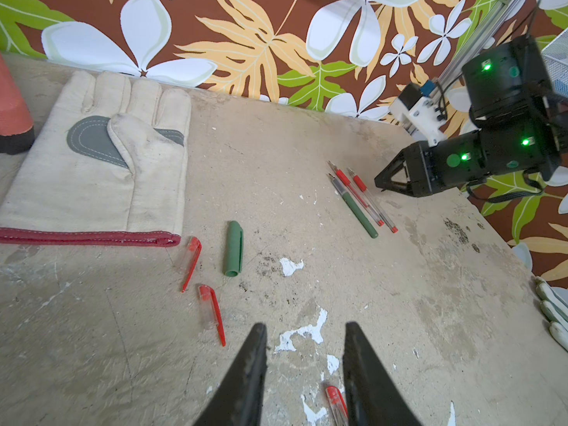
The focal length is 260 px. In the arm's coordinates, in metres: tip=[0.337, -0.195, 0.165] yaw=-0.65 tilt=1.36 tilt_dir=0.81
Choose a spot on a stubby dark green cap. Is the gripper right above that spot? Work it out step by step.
Stubby dark green cap: at (233, 249)
Spot straight below the gripper: (215, 425)
Error right in the image ≈ -0.018 m, ignoring height (the point only appears right of the landing spot because of the viewpoint)
Error up in the image ≈ 0.127 m
Image right, in the arm's axes = (cos(yaw), sin(yaw)) = (cos(-0.65), sin(-0.65)) = (0.796, -0.605)
Image up, in the arm's axes = (-sin(yaw), cos(yaw)) = (0.605, 0.796)
Move = error right × image right + error up × image up = -0.018 × (0.796, -0.605) + 0.127 × (0.605, 0.796) = (0.063, 0.112) m
Target = tip + move = (0.337, -0.195) + (0.063, 0.112) = (0.400, -0.083) m
Length of the move = √(0.063² + 0.112²) = 0.129 m
Lined up (within 0.02 m)? 0.129 ≥ 0.02, so no
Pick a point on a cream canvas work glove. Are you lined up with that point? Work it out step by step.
Cream canvas work glove: at (96, 170)
Spot straight below the gripper: (215, 425)
Error right in the image ≈ -0.165 m
Error up in the image ≈ 0.170 m
Image right, in the arm's axes = (cos(yaw), sin(yaw)) = (cos(-0.65), sin(-0.65)) = (0.796, -0.605)
Image up, in the arm's axes = (-sin(yaw), cos(yaw)) = (0.605, 0.796)
Move = error right × image right + error up × image up = -0.165 × (0.796, -0.605) + 0.170 × (0.605, 0.796) = (-0.028, 0.235) m
Target = tip + move = (0.337, -0.195) + (-0.028, 0.235) = (0.309, 0.040) m
Length of the move = √((-0.028)² + 0.235²) = 0.237 m
Lined up (within 0.02 m)? 0.237 ≥ 0.02, so no
